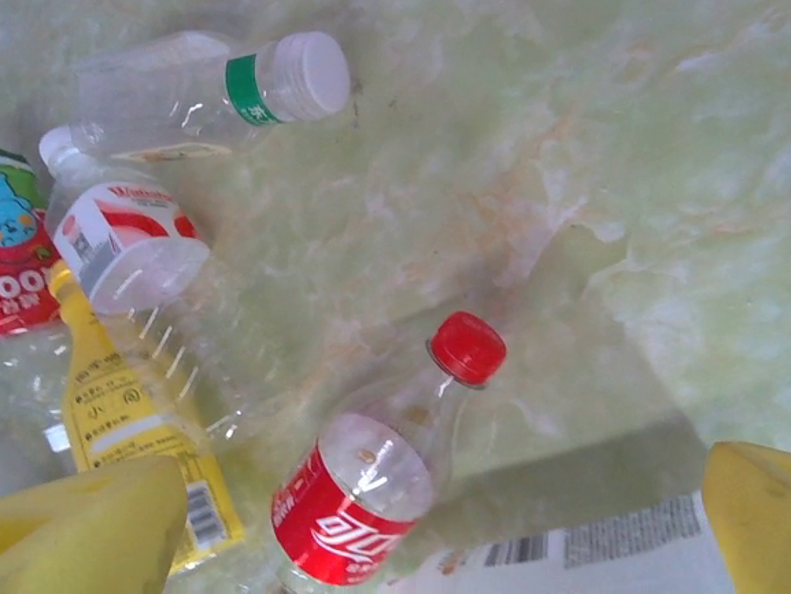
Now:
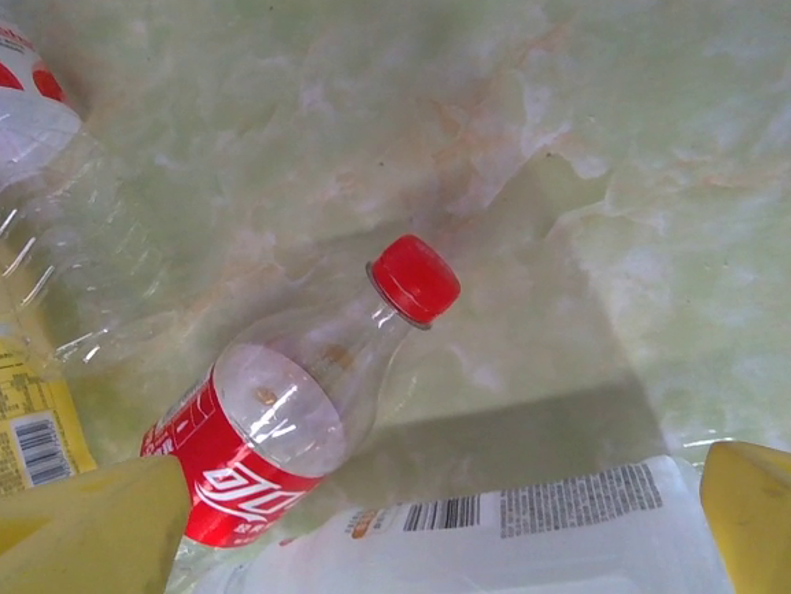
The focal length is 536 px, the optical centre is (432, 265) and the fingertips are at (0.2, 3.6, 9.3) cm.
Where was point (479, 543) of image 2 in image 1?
[546, 575]
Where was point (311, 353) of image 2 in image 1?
[396, 415]
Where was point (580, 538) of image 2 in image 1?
[631, 565]
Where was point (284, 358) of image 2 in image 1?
[375, 422]
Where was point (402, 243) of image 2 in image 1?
[452, 320]
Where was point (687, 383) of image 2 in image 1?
[733, 416]
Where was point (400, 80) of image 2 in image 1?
[442, 181]
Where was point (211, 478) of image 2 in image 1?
[324, 525]
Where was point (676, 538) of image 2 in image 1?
[710, 561]
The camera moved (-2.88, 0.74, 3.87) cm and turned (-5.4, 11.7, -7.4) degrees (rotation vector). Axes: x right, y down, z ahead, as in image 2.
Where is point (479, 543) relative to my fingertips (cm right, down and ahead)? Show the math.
Same point in image 1: (546, 575)
Lens distortion: small
Without the rotation = (546, 575) rotated by (5.4, -11.7, 7.4) degrees = (397, 511)
Disparity in x = 397 - 479 = -82 px
Pixels from centre = 397 - 432 = -35 px
Depth = (focal length * move right - pixels from centre * move ahead) / disparity = (536 * (-2.88) - (-35) * 3.87) / (-82) = (-1543.68 - (-135.45)) / (-82) = -1408.23 / (-82) = 17.2 cm
Right of the camera = (x - centre x) * depth / focal length = (479 - 432) * 17.2 / 536 = 1.5 cm
Down from the camera = (y - centre y) * depth / focal length = (543 - 265) * 17.2 / 536 = 8.9 cm
Offset = (right, down, depth) - fingertips = (1.5, 8.9, 17.2) - (0.2, 3.6, 9.3) = (1.3, 5.3, 7.9) cm
Would the fingertips close on that exact spot? no
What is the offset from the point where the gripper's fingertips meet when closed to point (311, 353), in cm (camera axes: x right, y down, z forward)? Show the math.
Same point in image 1: (396, 415)
Lens distortion: small
Without the rotation = (396, 415) rotated by (5.4, -11.7, 7.4) degrees = (269, 353)
Disparity in x = 269 - 311 = -42 px
Pixels from centre = 269 - 432 = -163 px
Depth = (focal length * move right - pixels from centre * move ahead) / disparity = (536 * (-2.88) - (-163) * 3.87) / (-42) = (-1543.68 - (-630.81)) / (-42) = -912.87 / (-42) = 21.7 cm
Right of the camera = (x - centre x) * depth / focal length = (311 - 432) * 21.7 / 536 = -4.9 cm
Down from the camera = (y - centre y) * depth / focal length = (353 - 265) * 21.7 / 536 = 3.6 cm
Offset = (right, down, depth) - fingertips = (-4.9, 3.6, 21.7) - (0.2, 3.6, 9.3) = (-5.1, 0.0, 12.4) cm
Would the fingertips close on that exact spot? no
